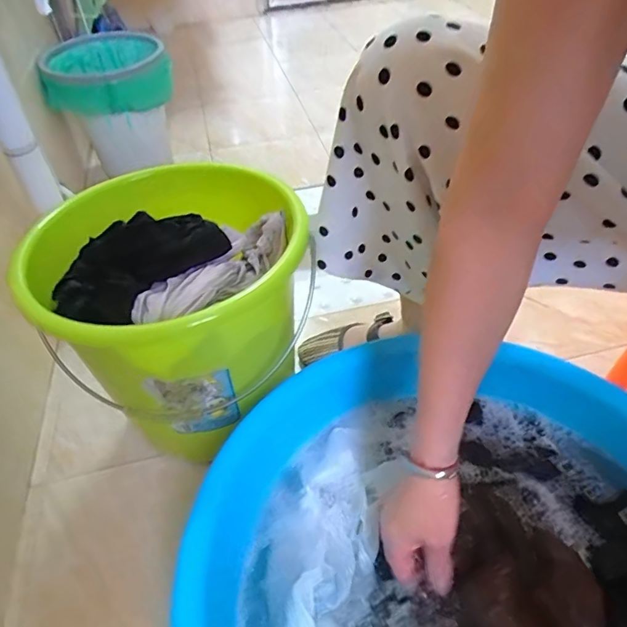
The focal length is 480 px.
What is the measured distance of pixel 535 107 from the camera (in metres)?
0.276

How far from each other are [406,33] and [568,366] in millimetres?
406

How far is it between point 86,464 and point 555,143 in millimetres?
665

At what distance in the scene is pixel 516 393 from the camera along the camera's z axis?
57.6 cm

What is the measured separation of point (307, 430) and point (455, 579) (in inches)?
8.26

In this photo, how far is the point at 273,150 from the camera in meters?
1.247

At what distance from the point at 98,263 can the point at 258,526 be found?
0.330 m

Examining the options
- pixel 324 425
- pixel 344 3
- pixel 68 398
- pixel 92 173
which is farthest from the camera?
pixel 344 3

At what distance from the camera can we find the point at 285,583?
0.471 m

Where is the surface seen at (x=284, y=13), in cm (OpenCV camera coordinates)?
(-12.5, -131.0, 210.7)

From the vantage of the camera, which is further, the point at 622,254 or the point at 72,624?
the point at 72,624

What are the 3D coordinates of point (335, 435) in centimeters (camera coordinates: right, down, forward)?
(2.5, 14.2, 56.1)

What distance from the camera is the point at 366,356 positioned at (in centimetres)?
55.7

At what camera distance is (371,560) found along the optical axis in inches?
19.50

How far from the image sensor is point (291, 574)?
18.71 inches

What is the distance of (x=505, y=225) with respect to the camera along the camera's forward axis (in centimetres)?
32.5

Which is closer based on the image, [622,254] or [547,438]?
[622,254]

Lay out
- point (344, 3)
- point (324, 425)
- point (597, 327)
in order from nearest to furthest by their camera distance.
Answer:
point (324, 425) → point (597, 327) → point (344, 3)

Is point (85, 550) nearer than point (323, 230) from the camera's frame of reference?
No

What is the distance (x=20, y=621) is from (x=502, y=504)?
0.533 m

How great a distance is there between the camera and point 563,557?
437mm

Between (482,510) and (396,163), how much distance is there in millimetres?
351

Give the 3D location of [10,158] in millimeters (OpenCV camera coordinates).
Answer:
(-452, -231, 718)
